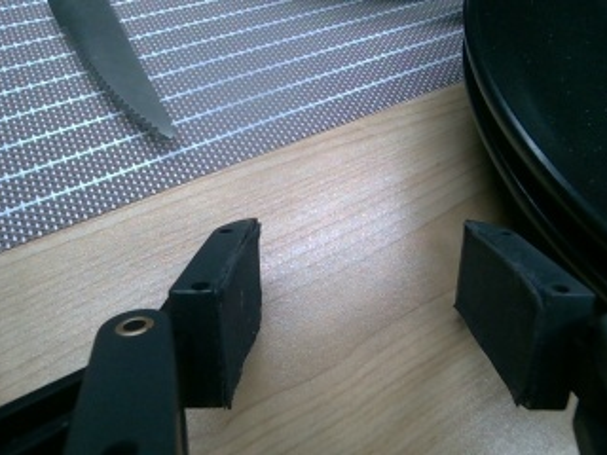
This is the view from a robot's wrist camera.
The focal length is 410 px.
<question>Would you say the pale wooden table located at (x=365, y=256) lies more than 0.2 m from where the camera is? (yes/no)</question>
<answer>No.</answer>
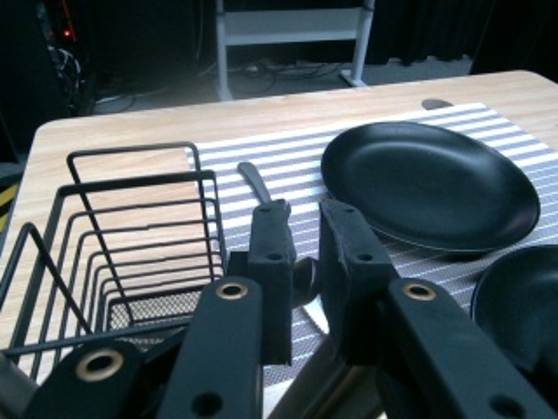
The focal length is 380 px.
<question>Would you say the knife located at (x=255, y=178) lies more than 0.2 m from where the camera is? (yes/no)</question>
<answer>Yes.</answer>
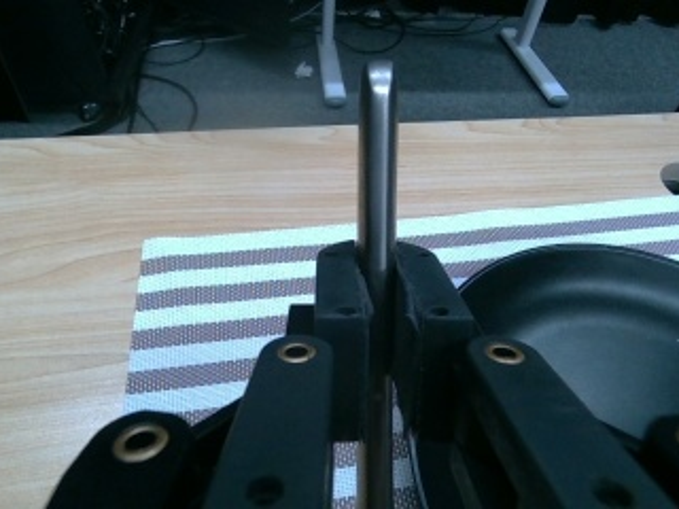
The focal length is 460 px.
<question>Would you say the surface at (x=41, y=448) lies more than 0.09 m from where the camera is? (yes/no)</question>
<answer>Yes.</answer>
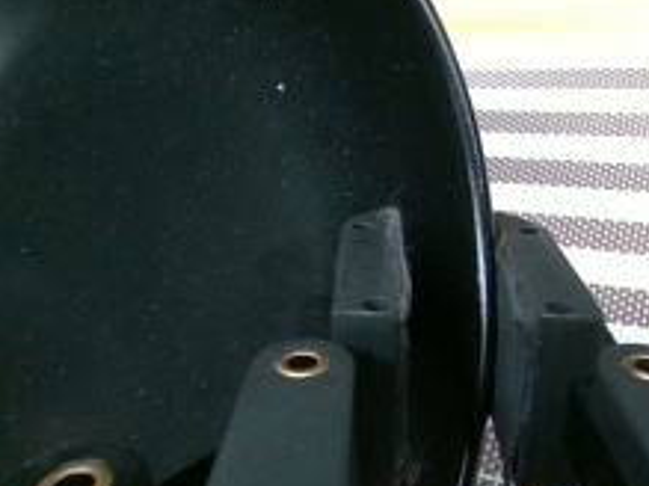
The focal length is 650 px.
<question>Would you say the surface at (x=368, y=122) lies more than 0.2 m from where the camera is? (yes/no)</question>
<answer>No.</answer>
